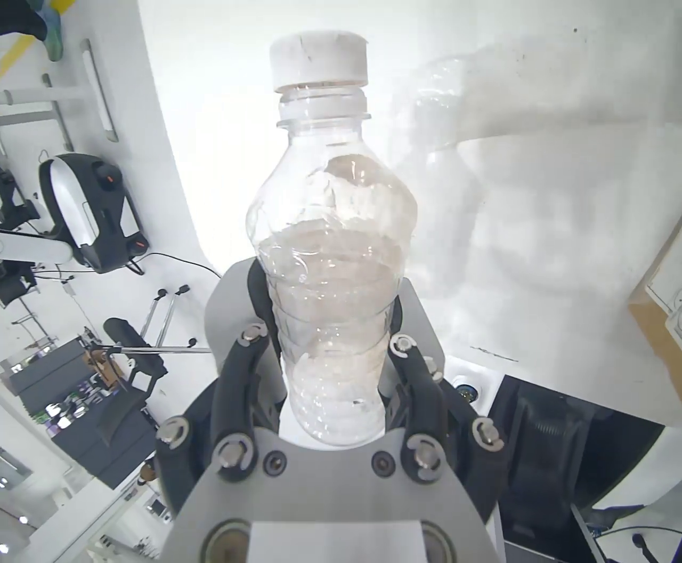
The spot at pixel (446, 476) vs the spot at pixel (451, 144), which is nearer the lens?
The spot at pixel (446, 476).

The spot at pixel (107, 314) vs the spot at pixel (110, 23), which is nearer the lens?
The spot at pixel (110, 23).

The spot at pixel (347, 141) vs the spot at pixel (151, 235), which is nearer the lens?
The spot at pixel (347, 141).

What's the camera depth reading for the spot at pixel (424, 267)? Roughly is fine.
20 cm.

So how far is the spot at pixel (107, 314) from the spot at pixel (347, 141)? Roughly is fine.
374 cm.

